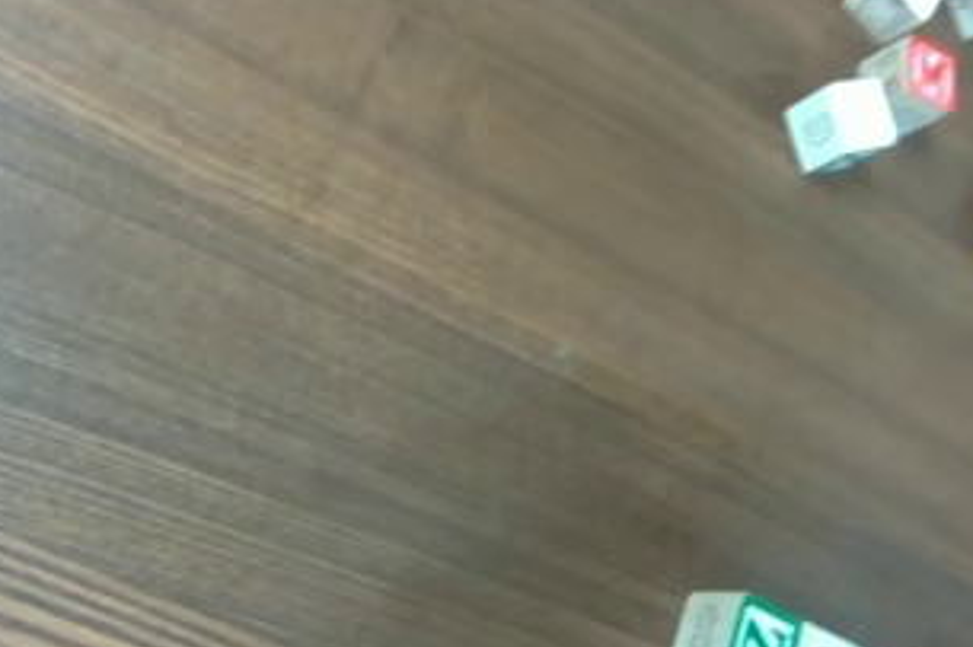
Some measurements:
Measured across, the white cube at [840, 122] comes to 4.1 centimeters.
Measured from the camera, the white cube at [840, 122] is 42.9 centimeters away.
